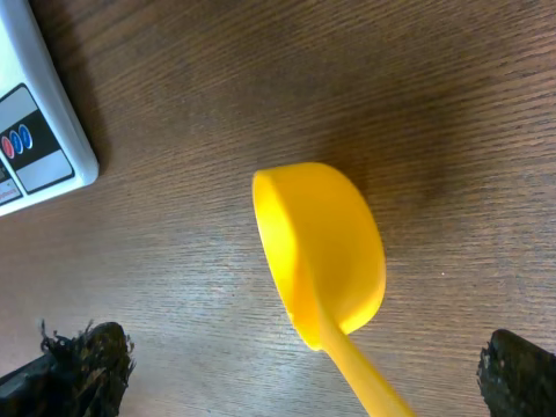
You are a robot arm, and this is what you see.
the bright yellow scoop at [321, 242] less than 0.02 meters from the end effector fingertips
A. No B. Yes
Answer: A. No
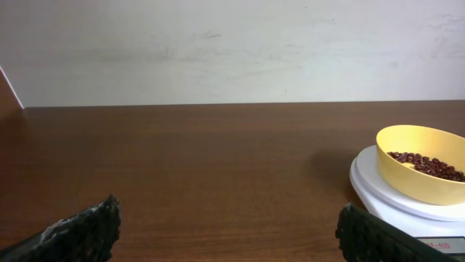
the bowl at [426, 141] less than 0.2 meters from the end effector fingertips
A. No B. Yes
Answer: A. No
